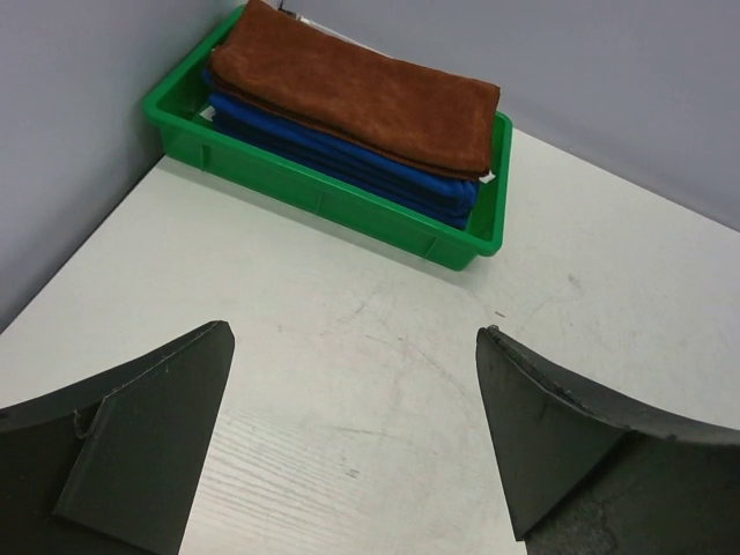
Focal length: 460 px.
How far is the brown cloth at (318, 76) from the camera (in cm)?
47.6
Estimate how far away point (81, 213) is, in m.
0.42
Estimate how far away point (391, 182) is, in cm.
47.8
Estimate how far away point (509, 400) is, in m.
0.12
